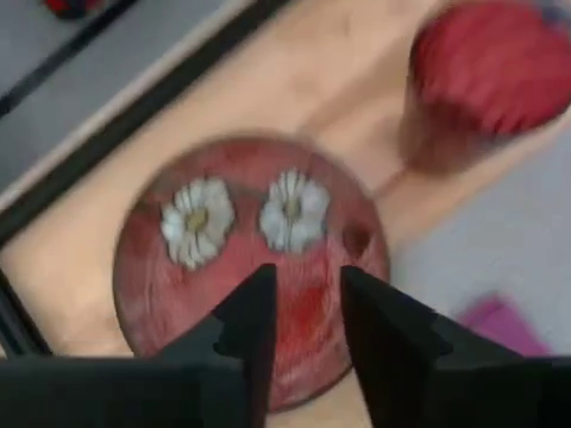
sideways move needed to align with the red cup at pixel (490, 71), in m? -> Roughly 0.105 m to the right.
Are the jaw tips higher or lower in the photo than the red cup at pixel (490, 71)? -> In the photo, the jaw tips appear lower than the red cup at pixel (490, 71).
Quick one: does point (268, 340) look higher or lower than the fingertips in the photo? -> Point (268, 340) is lower in the photo.
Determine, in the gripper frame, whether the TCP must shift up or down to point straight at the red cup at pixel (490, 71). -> Go up.
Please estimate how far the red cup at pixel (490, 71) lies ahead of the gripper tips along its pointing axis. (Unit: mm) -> It's 126 mm.
